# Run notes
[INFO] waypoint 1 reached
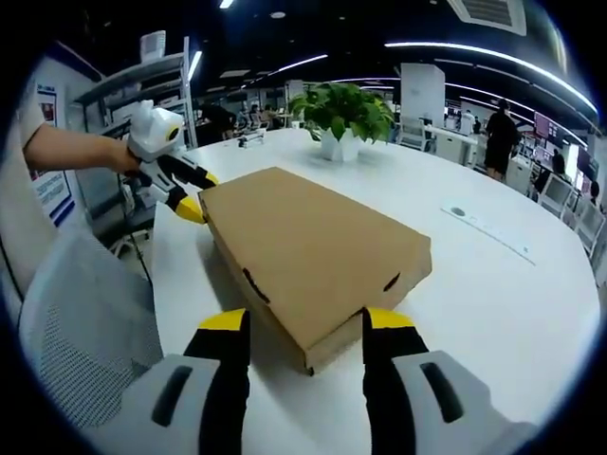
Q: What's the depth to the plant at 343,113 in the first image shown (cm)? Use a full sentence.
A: The plant at 343,113 in the first image shown appears at a camera distance of 56 centimetres.
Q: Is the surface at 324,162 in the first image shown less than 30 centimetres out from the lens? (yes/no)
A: no
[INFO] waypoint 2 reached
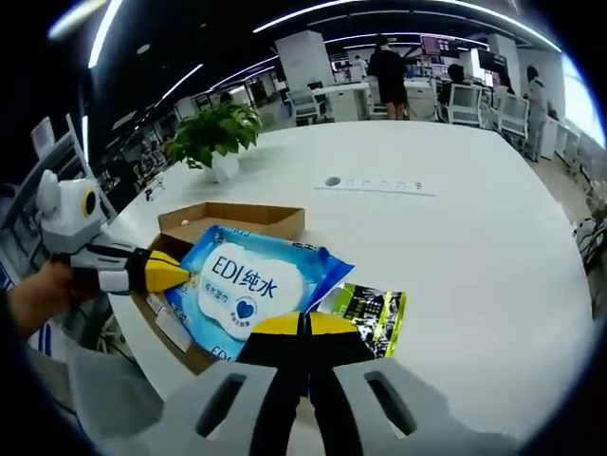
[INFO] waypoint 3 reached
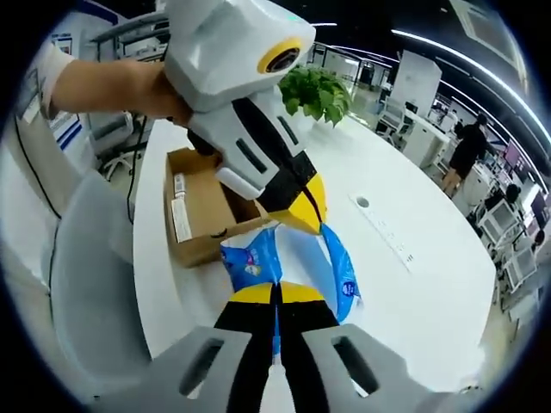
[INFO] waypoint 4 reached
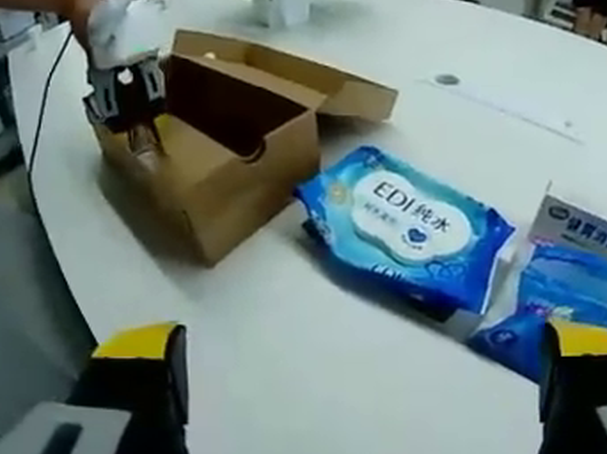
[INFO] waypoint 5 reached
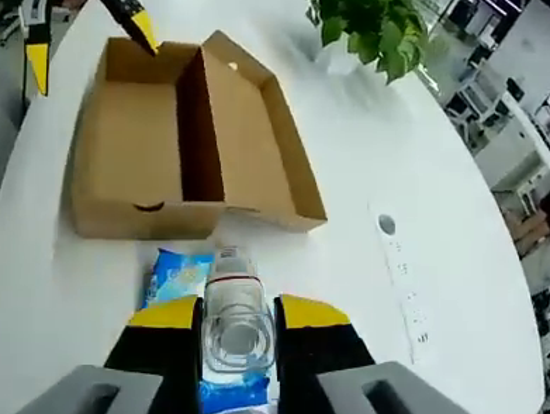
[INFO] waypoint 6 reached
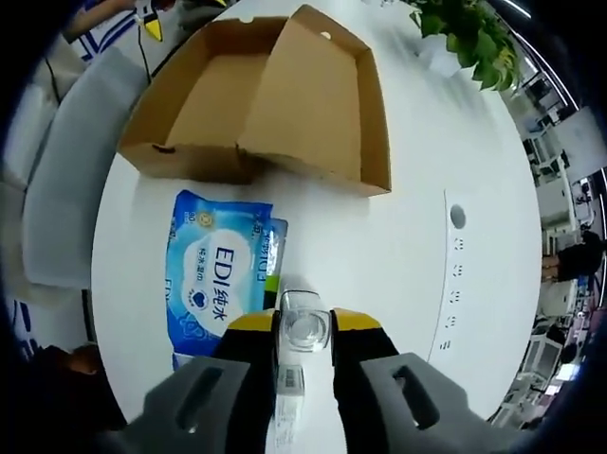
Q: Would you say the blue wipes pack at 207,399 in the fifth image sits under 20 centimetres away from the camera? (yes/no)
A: no
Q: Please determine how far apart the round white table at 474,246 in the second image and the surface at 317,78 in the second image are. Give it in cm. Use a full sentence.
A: The vector from the round white table at 474,246 in the second image to the surface at 317,78 in the second image has a length of 566 centimetres.
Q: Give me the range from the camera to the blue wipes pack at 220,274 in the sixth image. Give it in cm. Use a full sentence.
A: The blue wipes pack at 220,274 in the sixth image sits 17 centimetres from the camera.
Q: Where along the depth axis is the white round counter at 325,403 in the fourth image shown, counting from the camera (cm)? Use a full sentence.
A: The estimated depth of the white round counter at 325,403 in the fourth image shown from the camera is 25 centimetres.
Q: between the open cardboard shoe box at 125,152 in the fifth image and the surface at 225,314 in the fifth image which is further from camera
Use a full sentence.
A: Comparing the surface at 225,314 in the fifth image and the open cardboard shoe box at 125,152 in the fifth image, the more distant object is the open cardboard shoe box at 125,152 in the fifth image.
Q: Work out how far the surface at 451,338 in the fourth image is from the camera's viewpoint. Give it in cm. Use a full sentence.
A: The camera's distance to the surface at 451,338 in the fourth image comes out to 27 centimetres.
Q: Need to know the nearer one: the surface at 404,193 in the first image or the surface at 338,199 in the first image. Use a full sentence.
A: Between the surface at 338,199 in the first image and the surface at 404,193 in the first image, the nearer to the camera turns out to be the surface at 338,199 in the first image.
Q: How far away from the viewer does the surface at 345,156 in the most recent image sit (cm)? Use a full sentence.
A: In camera coordinates, the surface at 345,156 in the most recent image has a depth of 23 centimetres.
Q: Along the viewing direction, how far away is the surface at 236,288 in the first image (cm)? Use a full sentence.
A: The z-distance from the camera to the surface at 236,288 in the first image is 25 centimetres.
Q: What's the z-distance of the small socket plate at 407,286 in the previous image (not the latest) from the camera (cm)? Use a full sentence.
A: The small socket plate at 407,286 in the previous image (not the latest) has a depth from the camera of 45 centimetres.
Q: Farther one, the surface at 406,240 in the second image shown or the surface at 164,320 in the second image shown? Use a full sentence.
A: Of the pair the surface at 406,240 in the second image shown and the surface at 164,320 in the second image shown, the one farther out is the surface at 406,240 in the second image shown.
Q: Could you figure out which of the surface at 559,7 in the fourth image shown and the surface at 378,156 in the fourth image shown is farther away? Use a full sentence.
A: Of the pair the surface at 559,7 in the fourth image shown and the surface at 378,156 in the fourth image shown, the one farther out is the surface at 559,7 in the fourth image shown.
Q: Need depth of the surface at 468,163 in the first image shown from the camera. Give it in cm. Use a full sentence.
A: The camera is separated from the surface at 468,163 in the first image shown by 220 centimetres.
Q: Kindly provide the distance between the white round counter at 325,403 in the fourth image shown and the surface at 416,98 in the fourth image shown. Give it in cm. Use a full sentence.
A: The straight-line distance between the white round counter at 325,403 in the fourth image shown and the surface at 416,98 in the fourth image shown is 44 centimetres.
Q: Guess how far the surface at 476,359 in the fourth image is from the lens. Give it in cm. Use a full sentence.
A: As far as I can tell, the surface at 476,359 in the fourth image is 25 centimetres from the camera.
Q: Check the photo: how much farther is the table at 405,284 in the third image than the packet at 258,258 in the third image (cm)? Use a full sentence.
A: Relative to the packet at 258,258 in the third image, the table at 405,284 in the third image is further back by 17 centimetres.
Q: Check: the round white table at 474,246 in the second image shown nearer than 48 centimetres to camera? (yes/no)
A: yes
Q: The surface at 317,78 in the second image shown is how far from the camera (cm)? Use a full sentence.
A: From where the picture was taken, the surface at 317,78 in the second image shown is about 430 centimetres away.
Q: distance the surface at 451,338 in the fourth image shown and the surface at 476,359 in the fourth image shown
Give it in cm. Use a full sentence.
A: The actual distance between the surface at 451,338 in the fourth image shown and the surface at 476,359 in the fourth image shown is close to 3 centimetres.
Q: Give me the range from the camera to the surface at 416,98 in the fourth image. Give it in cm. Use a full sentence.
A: The z-distance from the camera to the surface at 416,98 in the fourth image is 51 centimetres.
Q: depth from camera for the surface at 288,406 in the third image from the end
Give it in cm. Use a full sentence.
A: The surface at 288,406 in the third image from the end is at a depth of 25 centimetres.
